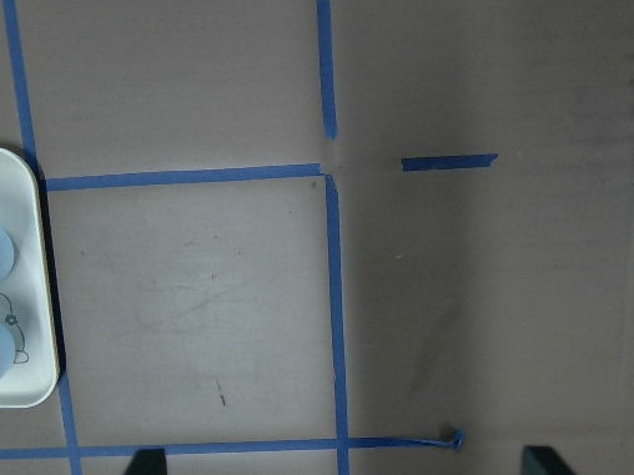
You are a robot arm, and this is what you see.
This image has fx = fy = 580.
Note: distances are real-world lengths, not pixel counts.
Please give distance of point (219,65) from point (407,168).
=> Roughly 167 mm in a straight line.
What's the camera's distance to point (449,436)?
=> That's 502 mm.
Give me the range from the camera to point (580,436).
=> Its depth is about 500 mm.
